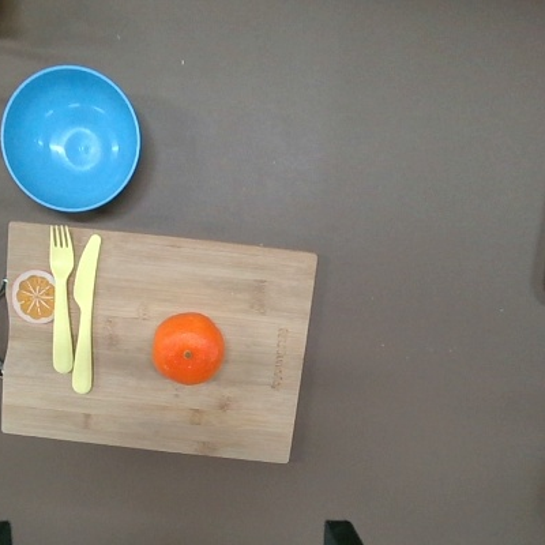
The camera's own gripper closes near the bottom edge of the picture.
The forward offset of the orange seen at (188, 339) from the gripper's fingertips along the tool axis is 14.0 inches.
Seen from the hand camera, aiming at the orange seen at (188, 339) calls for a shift up.
